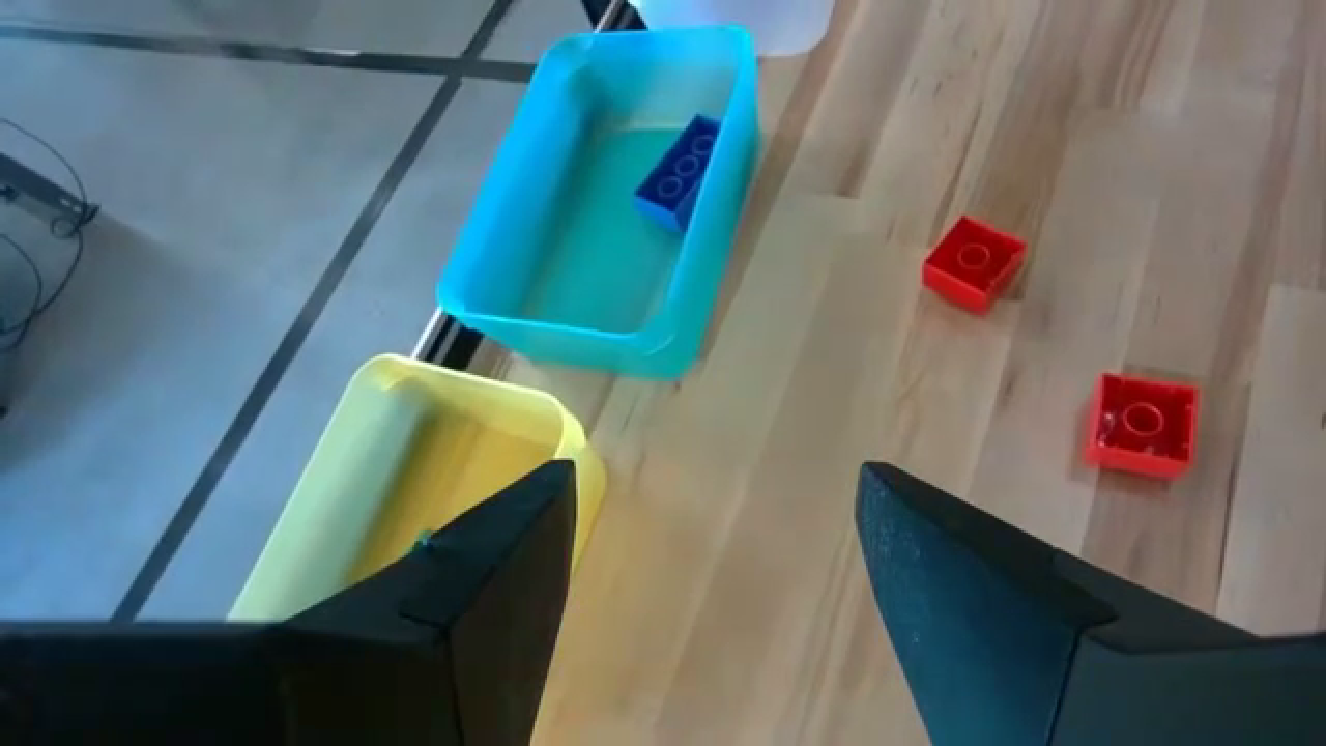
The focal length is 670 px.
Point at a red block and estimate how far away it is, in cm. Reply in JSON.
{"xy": [974, 262], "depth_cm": 30.2}
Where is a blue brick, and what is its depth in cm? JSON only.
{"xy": [670, 189], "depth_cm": 36.7}
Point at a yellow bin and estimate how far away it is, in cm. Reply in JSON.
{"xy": [440, 434], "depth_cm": 37.0}
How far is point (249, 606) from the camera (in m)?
0.29
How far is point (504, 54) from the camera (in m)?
2.01
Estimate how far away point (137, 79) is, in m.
2.69
